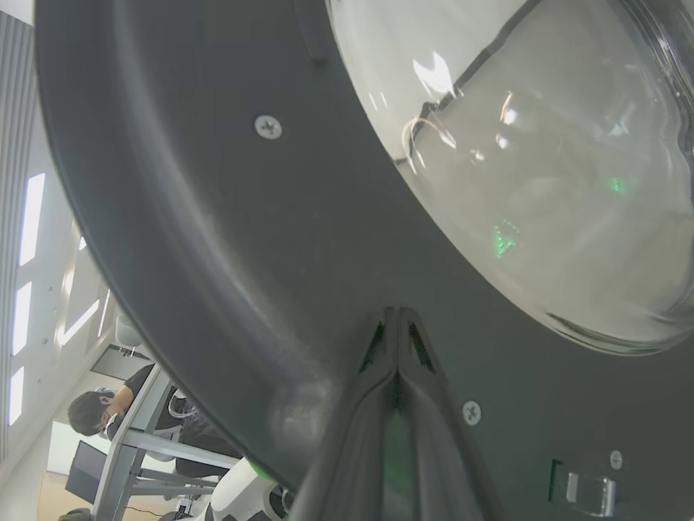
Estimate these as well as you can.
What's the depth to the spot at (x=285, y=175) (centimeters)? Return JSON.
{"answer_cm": 11.7}

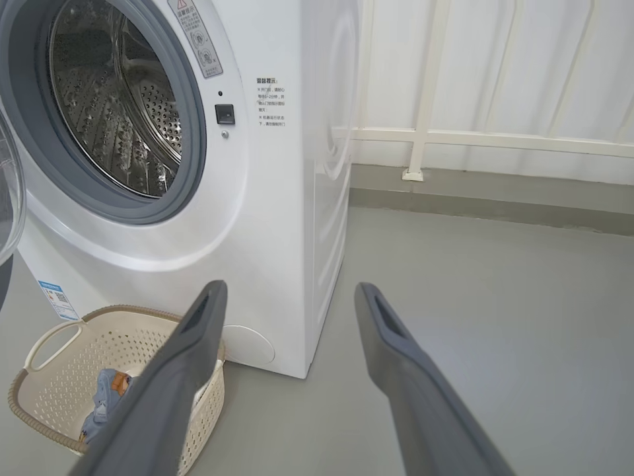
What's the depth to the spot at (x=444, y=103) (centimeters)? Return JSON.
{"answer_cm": 111.2}

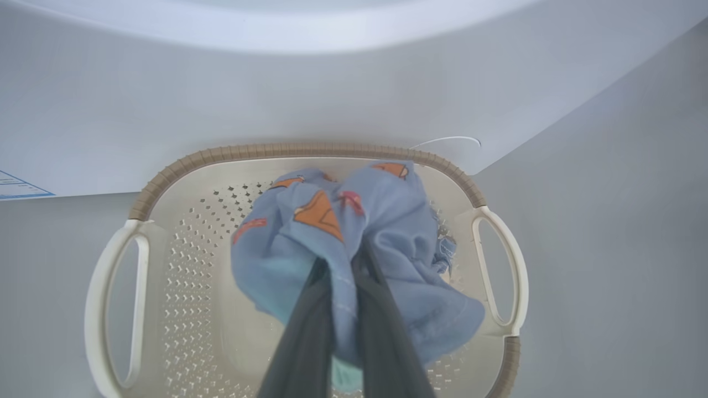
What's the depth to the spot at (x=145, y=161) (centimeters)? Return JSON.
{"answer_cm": 20.7}

